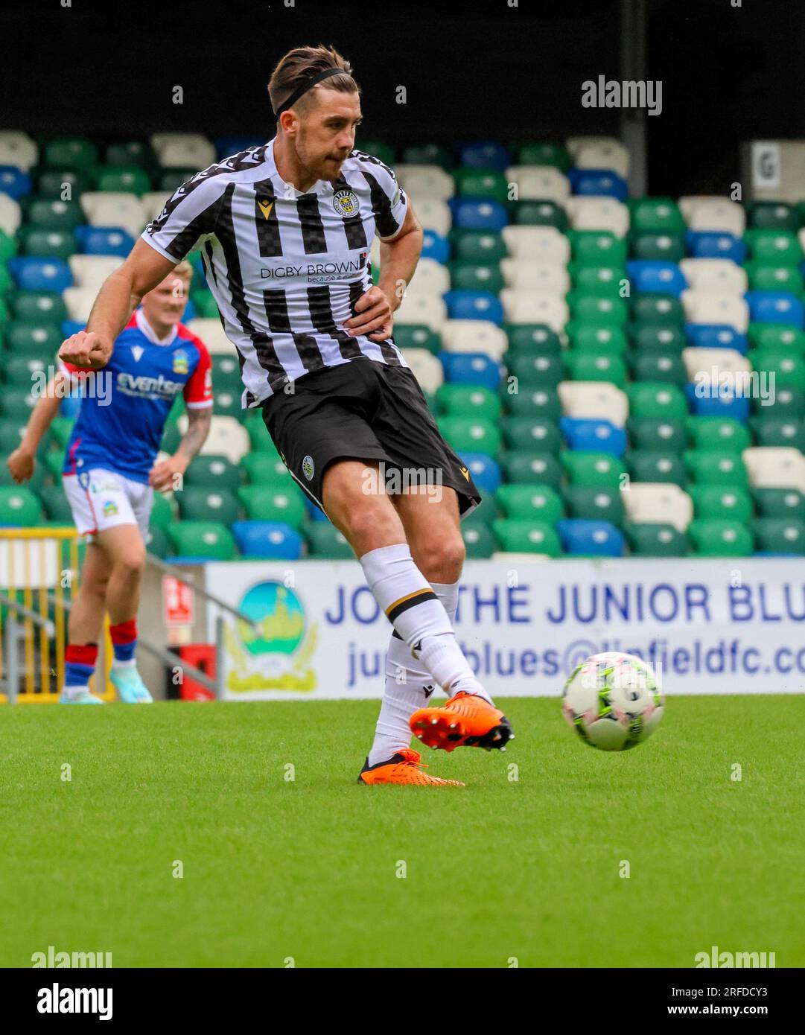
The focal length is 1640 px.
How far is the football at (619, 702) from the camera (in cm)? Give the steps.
Edge pixels: (562, 701), (664, 701)
True size ≈ 30.5 cm
Size in the image = 664 - 562 = 102 px
Distance = focal length · true size / size in the image = 1640 · 30.5 / 102 = 490.4 cm
